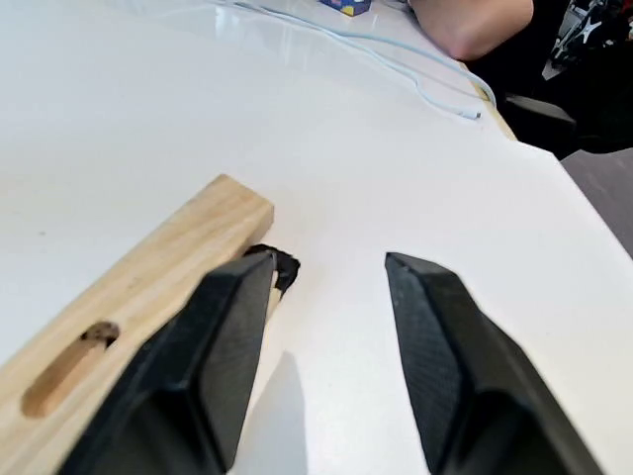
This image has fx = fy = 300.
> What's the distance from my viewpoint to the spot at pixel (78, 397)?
The camera is 92 millimeters from the spot at pixel (78, 397).
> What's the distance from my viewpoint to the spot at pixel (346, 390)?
The camera is 130 millimeters from the spot at pixel (346, 390).
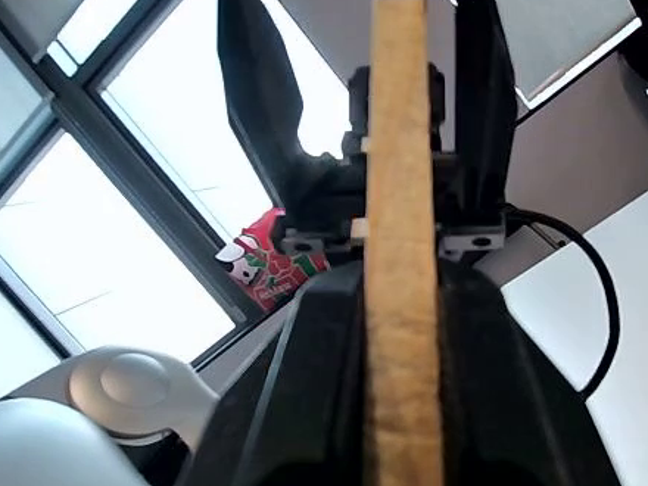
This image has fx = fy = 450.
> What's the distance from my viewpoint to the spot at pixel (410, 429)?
The camera is 67 millimeters from the spot at pixel (410, 429).
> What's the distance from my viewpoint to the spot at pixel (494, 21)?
The camera is 106 millimeters from the spot at pixel (494, 21).
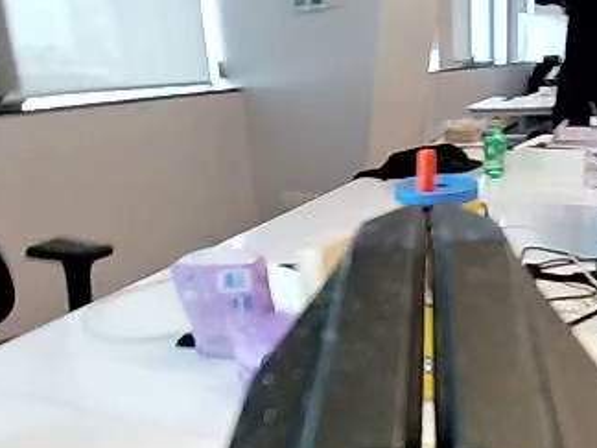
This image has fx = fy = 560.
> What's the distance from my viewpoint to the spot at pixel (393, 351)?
The camera is 62 millimeters from the spot at pixel (393, 351).
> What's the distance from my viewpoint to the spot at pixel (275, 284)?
The camera is 610 millimeters from the spot at pixel (275, 284).
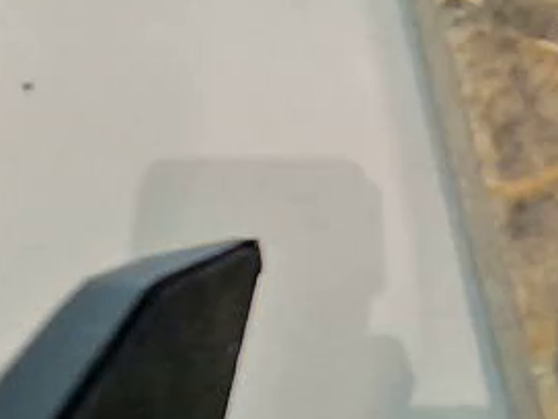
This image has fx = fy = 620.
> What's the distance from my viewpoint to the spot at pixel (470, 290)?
The camera is 122 millimeters from the spot at pixel (470, 290).
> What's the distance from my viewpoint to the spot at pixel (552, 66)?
The camera is 106 millimeters from the spot at pixel (552, 66).
